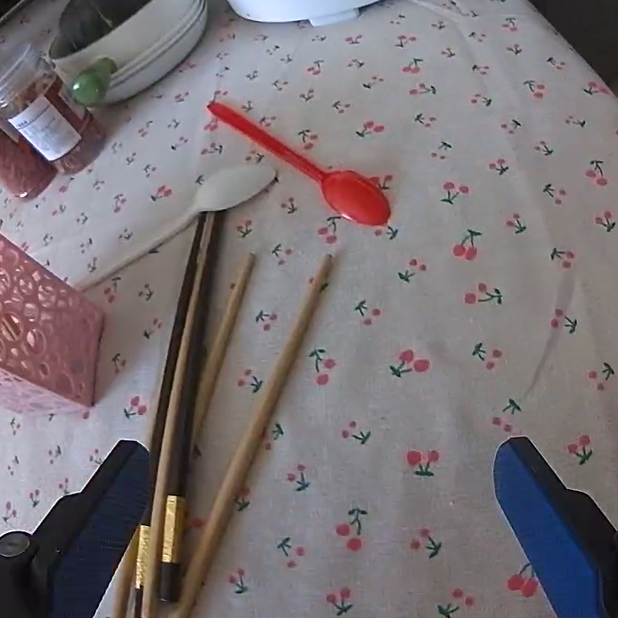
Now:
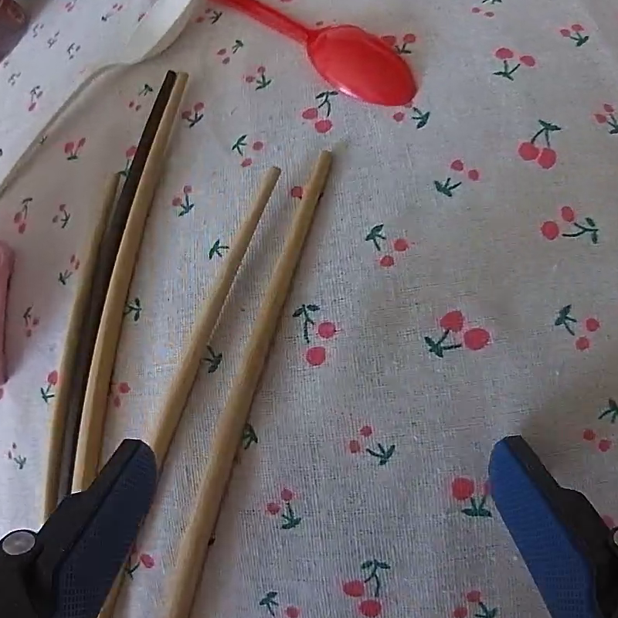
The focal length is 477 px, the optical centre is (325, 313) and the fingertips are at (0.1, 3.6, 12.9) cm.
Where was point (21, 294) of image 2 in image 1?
[110, 344]
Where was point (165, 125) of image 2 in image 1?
[225, 235]
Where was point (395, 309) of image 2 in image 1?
[372, 350]
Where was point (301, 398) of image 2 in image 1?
[312, 406]
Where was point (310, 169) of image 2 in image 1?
[320, 266]
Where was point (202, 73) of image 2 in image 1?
[250, 199]
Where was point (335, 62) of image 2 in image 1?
[339, 196]
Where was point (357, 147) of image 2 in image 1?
[351, 253]
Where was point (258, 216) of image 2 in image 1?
[286, 296]
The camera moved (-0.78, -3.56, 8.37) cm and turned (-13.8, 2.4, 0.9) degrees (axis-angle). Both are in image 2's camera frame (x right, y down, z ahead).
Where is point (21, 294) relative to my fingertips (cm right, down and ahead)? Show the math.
Same point in image 1: (110, 344)
Lens distortion: too large to triangulate
Depth ≈ 18.5 cm
Right of the camera ≈ -13.9 cm
Down from the camera ≈ -0.8 cm
Offset = (right, down, depth) - fingertips = (-13.9, -0.8, 18.5) - (0.1, 3.6, 12.9) = (-14.0, -4.4, 5.6) cm
Would the fingertips close on that exact spot? no
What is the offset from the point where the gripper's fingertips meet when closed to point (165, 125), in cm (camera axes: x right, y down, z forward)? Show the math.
Same point in image 1: (225, 235)
Lens distortion: too large to triangulate
Depth ≈ 17.4 cm
Right of the camera ≈ -6.4 cm
Down from the camera ≈ -7.6 cm
Offset = (right, down, depth) - fingertips = (-6.4, -7.6, 17.4) - (0.1, 3.6, 12.9) = (-6.5, -11.2, 4.5) cm
Would the fingertips close on that exact spot? no
